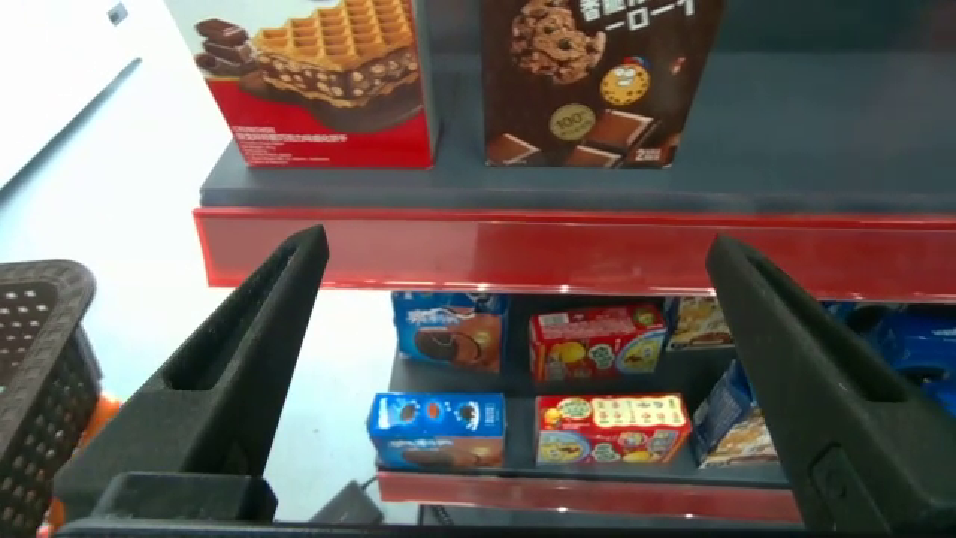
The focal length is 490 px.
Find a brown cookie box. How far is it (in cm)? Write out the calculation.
Pixel: (598, 75)
Edges: (483, 84), (698, 84)
Size in pixels = 698 - 483 = 215 px
True size ~ 9.1 cm
Depth = focal length * true size / size in pixels = 490 * 9.1 / 215 = 20.7 cm
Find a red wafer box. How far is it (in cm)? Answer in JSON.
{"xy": [321, 75], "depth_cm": 20.7}
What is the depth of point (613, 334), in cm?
54.4
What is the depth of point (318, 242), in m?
0.12
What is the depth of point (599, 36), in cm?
19.1
